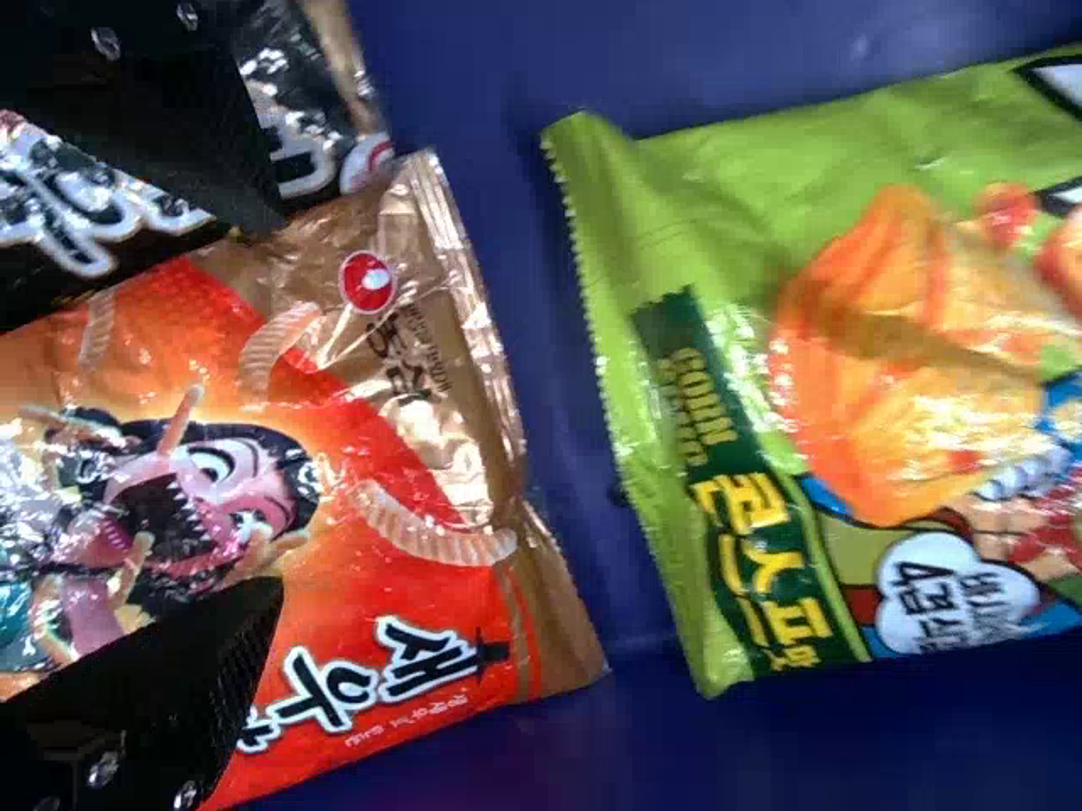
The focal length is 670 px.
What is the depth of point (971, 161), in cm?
15.3
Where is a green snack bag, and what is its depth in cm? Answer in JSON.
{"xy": [694, 372], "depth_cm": 15.9}
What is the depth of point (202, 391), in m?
0.161
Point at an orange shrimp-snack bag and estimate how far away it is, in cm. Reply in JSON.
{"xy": [406, 490], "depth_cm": 17.3}
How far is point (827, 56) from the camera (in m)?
0.175
